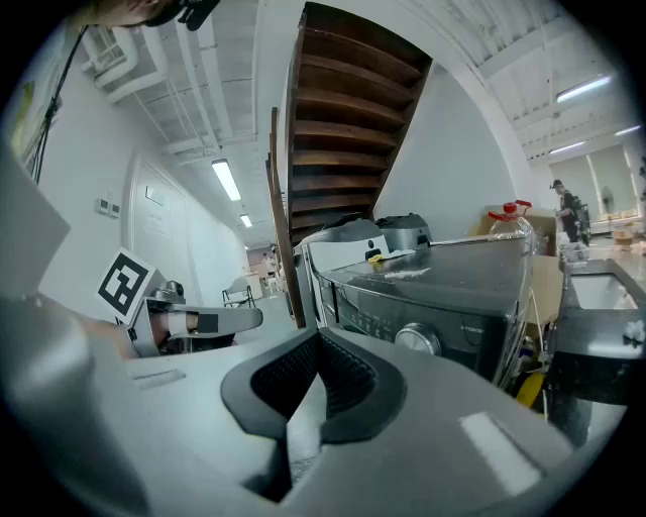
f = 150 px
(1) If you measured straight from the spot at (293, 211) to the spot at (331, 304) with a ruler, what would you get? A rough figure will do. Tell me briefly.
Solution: Straight line: 53 inches.
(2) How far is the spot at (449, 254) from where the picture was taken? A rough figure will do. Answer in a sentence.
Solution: I'd estimate 15 inches.
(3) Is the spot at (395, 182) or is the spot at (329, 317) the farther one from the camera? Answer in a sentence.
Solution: The spot at (395, 182) is deeper.
